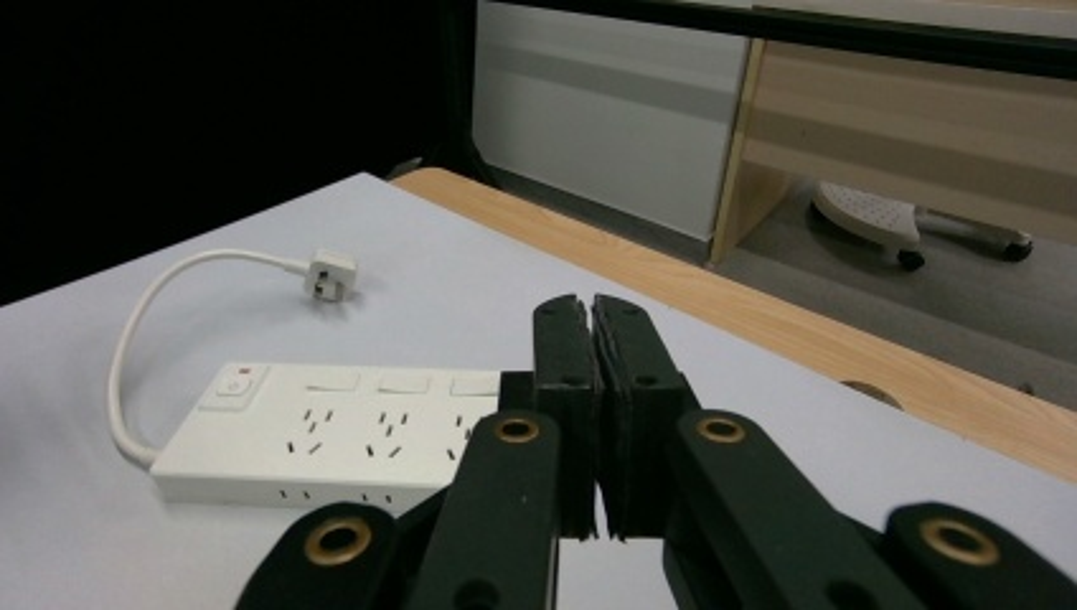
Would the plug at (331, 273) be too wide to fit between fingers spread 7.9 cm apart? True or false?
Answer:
false
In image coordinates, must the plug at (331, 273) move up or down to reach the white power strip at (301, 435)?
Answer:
down
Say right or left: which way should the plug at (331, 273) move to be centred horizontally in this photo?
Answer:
right
